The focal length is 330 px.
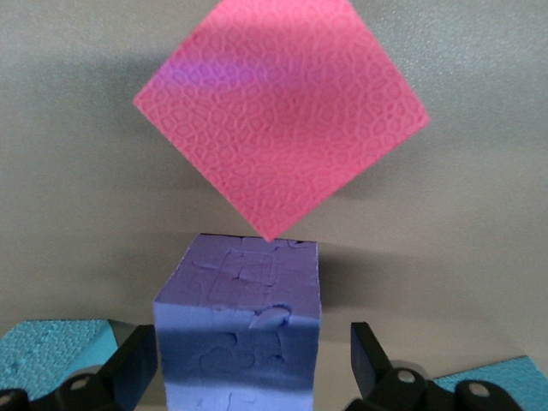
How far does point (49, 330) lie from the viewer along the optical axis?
196 millimetres

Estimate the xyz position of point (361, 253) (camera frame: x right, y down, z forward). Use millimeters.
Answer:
(44, 24, 171)

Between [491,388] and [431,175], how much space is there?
0.09 m

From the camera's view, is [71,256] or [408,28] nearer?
[408,28]

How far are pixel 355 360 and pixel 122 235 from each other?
13.2cm

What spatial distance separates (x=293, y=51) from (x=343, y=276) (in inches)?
4.87

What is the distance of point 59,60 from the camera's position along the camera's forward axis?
0.15 m

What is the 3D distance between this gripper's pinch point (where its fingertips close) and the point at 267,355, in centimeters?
4.1

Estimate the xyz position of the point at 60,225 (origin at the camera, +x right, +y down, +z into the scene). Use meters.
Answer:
(-0.117, 0.010, 0.178)

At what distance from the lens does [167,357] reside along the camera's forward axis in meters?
0.13

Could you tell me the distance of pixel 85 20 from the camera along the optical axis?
5.51 inches

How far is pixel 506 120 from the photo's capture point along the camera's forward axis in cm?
14.2

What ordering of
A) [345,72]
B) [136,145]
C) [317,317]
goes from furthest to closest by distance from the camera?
[136,145]
[317,317]
[345,72]

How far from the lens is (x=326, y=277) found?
0.18 meters

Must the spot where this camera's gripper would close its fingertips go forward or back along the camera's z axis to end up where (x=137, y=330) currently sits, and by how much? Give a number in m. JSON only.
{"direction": "back", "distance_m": 0.024}

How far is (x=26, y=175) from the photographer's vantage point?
0.17 m

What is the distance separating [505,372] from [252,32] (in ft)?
0.71

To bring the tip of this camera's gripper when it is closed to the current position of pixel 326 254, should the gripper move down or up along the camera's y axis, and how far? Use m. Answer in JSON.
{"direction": "up", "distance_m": 0.035}

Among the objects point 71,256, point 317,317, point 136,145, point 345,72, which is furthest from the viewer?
point 71,256

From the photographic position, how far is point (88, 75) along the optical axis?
0.15 metres

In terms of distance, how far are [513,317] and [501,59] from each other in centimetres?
13.3

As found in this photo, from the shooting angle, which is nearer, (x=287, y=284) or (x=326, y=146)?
(x=326, y=146)

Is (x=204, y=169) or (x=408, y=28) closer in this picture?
(x=204, y=169)

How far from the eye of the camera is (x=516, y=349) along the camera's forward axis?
18.6 centimetres

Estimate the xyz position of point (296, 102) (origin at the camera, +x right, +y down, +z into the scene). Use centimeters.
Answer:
(0.6, -2.8, 9.0)

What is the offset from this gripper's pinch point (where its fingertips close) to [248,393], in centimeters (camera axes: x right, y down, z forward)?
(0.0, 1.4, -3.3)
